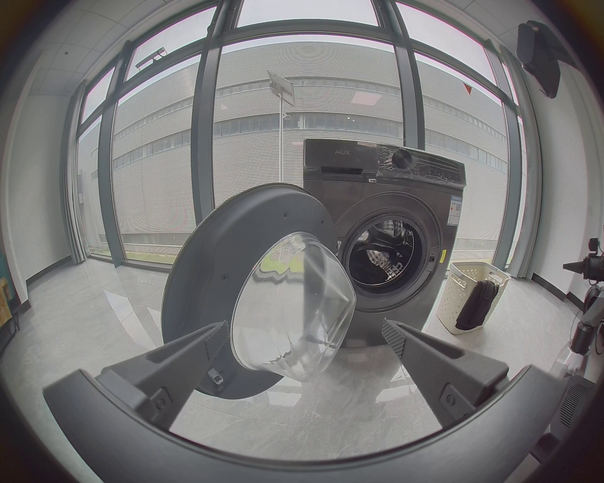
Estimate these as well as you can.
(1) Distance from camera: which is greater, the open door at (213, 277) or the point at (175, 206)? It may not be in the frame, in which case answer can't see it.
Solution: the point at (175, 206)
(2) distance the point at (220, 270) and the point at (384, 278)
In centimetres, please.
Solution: 66.2 centimetres
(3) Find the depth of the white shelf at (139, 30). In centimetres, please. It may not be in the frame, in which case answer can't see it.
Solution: can't see it
